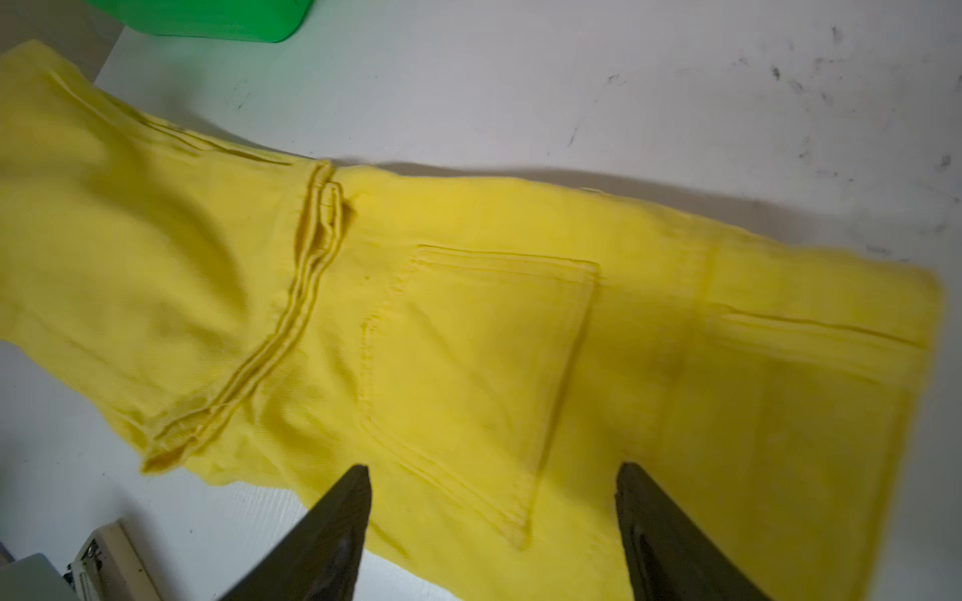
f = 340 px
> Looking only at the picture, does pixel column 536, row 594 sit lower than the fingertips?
yes
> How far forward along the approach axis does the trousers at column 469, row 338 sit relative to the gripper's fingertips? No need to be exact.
9 centimeters
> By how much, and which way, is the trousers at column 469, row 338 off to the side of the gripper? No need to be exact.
left 1 centimeter
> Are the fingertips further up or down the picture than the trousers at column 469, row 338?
down
